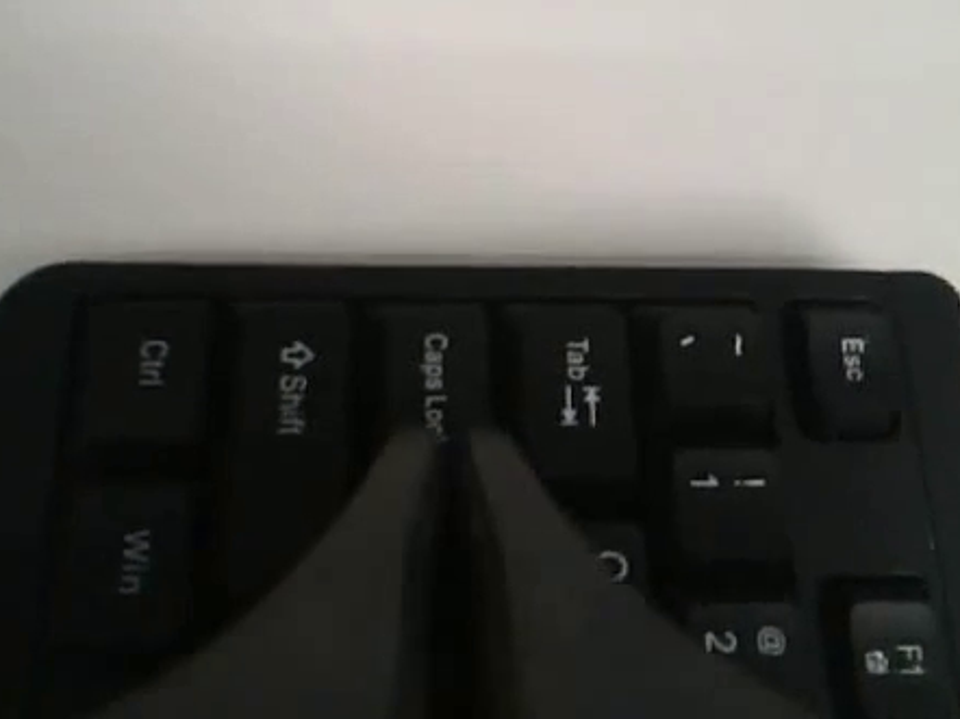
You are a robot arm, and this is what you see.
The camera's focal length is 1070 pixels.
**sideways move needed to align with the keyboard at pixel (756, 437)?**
4.2 cm right

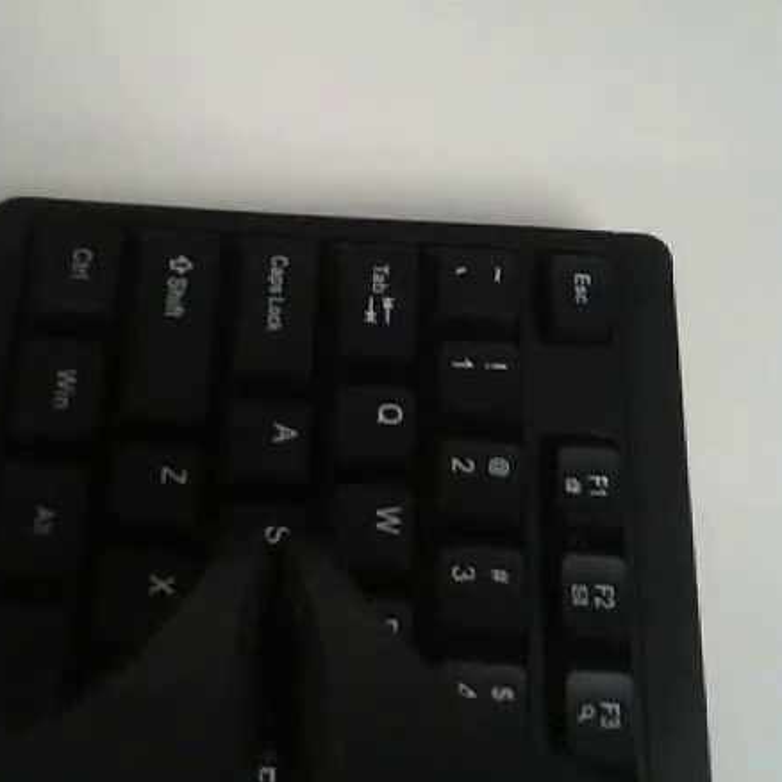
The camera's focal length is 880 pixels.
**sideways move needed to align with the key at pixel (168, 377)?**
1.8 cm left

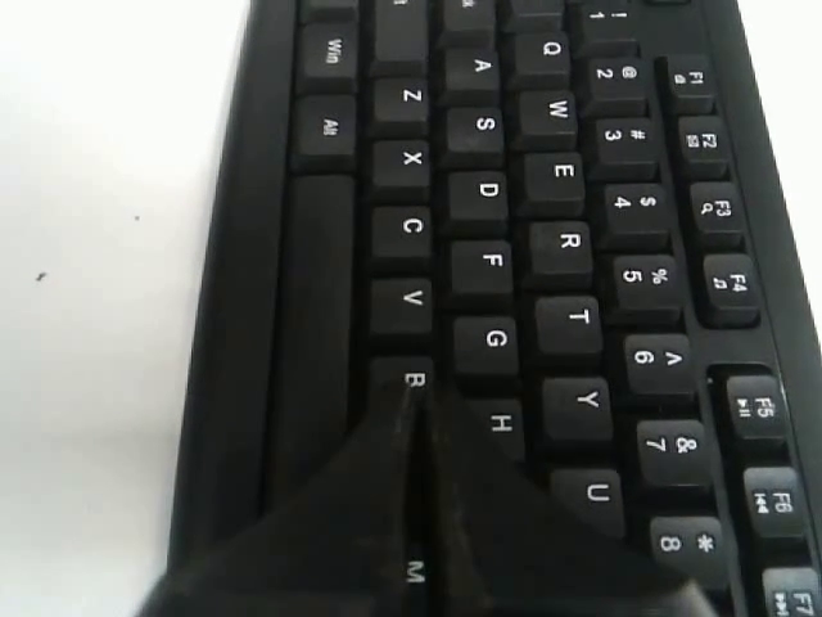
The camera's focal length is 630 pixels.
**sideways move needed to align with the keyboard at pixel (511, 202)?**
2.4 cm right

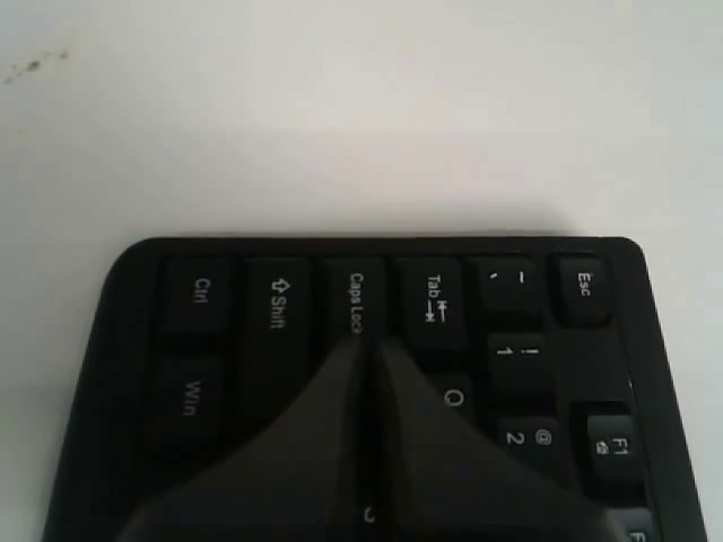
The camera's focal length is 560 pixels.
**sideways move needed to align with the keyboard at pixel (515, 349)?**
3.5 cm right

